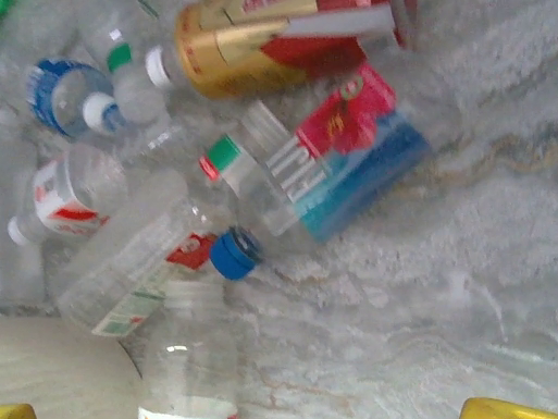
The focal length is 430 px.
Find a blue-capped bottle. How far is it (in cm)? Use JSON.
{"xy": [302, 179], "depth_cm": 23.2}
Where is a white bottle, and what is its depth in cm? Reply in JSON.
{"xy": [5, 272], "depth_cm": 40.6}
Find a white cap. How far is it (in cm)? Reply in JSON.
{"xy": [158, 75], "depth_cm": 31.3}
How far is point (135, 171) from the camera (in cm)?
32.3
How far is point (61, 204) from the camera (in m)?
0.337
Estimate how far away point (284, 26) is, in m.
0.234
